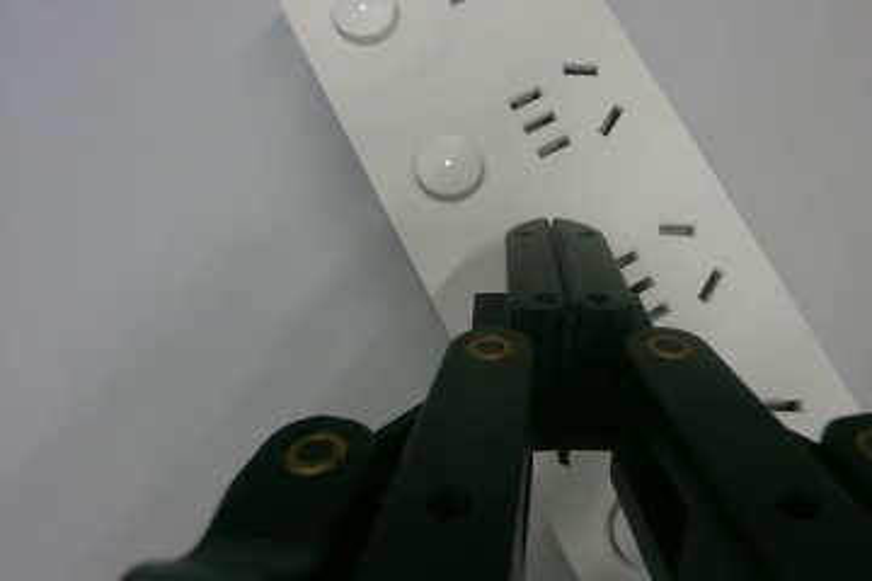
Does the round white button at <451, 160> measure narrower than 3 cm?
yes
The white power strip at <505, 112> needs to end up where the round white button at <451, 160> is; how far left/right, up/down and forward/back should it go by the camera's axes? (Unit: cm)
1.1 cm to the left; 1.2 cm down; 0.4 cm back
